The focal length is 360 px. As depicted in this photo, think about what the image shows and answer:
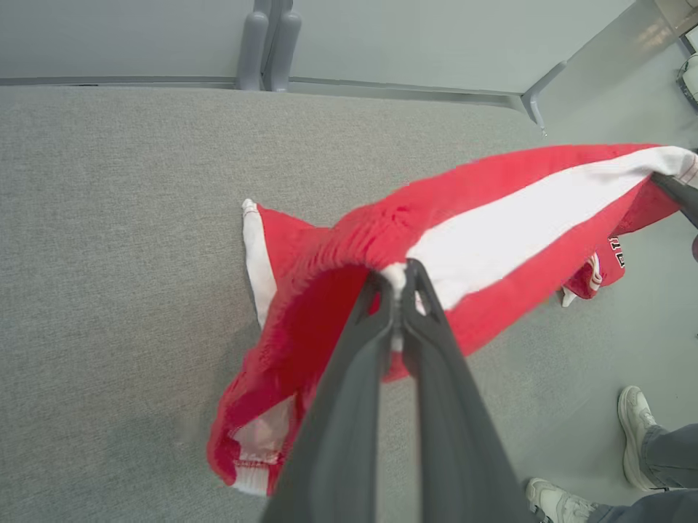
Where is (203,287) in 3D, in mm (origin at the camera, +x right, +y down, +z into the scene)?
(-115, 20, 296)

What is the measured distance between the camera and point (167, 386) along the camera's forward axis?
0.882 ft

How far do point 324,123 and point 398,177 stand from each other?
0.103 m

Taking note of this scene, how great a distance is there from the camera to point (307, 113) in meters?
0.393

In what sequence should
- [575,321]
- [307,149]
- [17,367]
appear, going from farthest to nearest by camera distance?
[575,321] > [307,149] > [17,367]

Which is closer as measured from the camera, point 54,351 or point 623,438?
point 54,351

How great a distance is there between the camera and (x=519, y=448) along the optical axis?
37.3 cm

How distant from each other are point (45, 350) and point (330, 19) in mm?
670

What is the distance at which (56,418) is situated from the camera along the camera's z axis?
0.792 ft

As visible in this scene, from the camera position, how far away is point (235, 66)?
2.043 ft

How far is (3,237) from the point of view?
258mm

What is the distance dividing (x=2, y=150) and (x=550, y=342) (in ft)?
1.868

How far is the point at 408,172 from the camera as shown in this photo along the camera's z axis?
0.420 metres

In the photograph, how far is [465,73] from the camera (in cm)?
88.6

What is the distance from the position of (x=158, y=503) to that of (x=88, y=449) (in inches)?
2.30

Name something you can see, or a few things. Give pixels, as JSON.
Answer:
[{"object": "shorts", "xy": [502, 240]}]

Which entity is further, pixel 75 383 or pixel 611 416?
pixel 611 416

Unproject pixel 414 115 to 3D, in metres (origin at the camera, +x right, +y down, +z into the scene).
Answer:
(0.088, -0.196, 0.463)
